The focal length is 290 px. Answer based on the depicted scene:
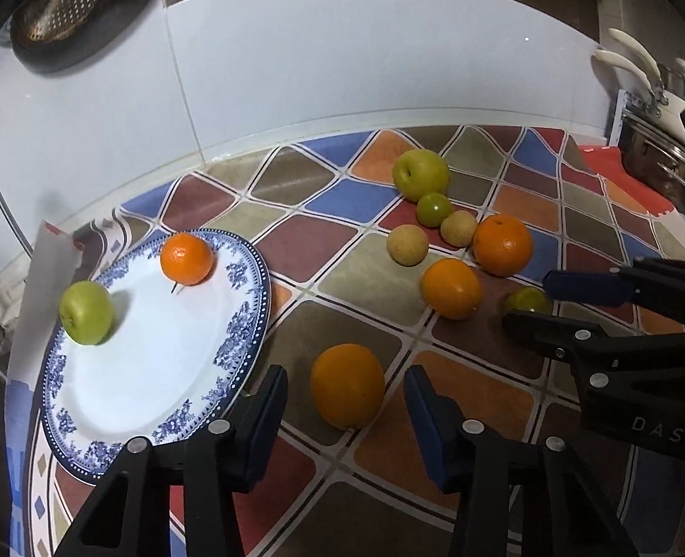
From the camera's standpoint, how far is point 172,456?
0.062 meters

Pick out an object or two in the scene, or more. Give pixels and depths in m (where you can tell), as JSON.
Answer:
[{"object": "green apple", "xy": [86, 312]}, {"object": "blue-rimmed white plate", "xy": [126, 393], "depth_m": 0.135}, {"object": "loose orange", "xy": [347, 386], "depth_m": 0.107}, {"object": "small orange", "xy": [186, 259], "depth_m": 0.180}, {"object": "white tiled wall", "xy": [349, 61], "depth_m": 0.252}]

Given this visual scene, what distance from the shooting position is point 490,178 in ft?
0.921

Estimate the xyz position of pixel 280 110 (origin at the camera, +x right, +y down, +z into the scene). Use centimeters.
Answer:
(-6.7, -18.4, 27.6)

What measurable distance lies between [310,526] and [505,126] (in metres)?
0.443

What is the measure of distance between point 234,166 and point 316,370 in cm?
24.8

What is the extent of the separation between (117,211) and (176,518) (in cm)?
31.2

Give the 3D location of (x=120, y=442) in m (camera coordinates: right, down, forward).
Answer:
(-0.124, 0.088, 0.107)

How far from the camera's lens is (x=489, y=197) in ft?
0.823

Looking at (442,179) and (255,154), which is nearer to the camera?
(442,179)

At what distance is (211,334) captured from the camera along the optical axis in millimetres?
160

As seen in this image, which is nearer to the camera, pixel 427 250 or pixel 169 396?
pixel 169 396

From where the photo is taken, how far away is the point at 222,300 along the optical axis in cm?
17.7

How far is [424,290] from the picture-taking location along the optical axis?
0.154 m

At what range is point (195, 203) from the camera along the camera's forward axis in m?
0.281

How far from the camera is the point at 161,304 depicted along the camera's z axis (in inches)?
7.41

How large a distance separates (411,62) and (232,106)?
0.206 m

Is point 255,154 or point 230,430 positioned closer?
point 230,430
